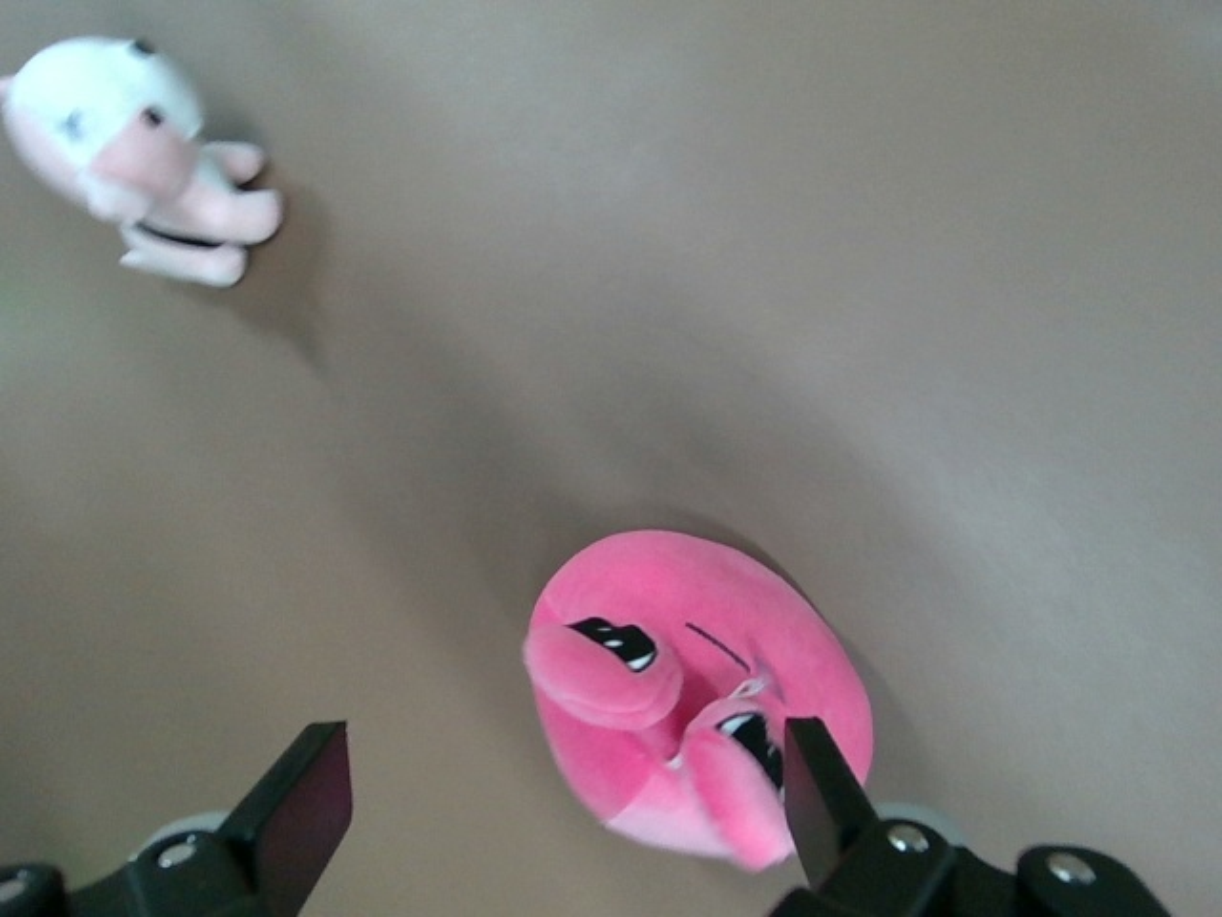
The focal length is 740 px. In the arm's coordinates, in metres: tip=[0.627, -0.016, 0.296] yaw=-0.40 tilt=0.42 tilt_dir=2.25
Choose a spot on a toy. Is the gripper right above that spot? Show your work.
Toy: at (707, 707)
Spot straight below the gripper: (740, 621)
Offset right in the image ≈ -0.002 m
Offset up in the image ≈ -0.026 m
Image right, in the arm's axes = (cos(yaw), sin(yaw)) = (cos(-0.40), sin(-0.40)) = (0.921, -0.389)
Image up, in the arm's axes = (-sin(yaw), cos(yaw)) = (0.389, 0.921)
Move = offset right × image right + offset up × image up = -0.002 × (0.921, -0.389) + (-0.026) × (0.389, 0.921) = (-0.012, -0.023) m
Goal = tip + move = (0.627, -0.016) + (-0.012, -0.023) = (0.615, -0.039) m
Distance to move = √((-0.012)² + (-0.023)²) = 0.026 m
Lined up (within 0.02 m)? 0.026 ≥ 0.02, so no
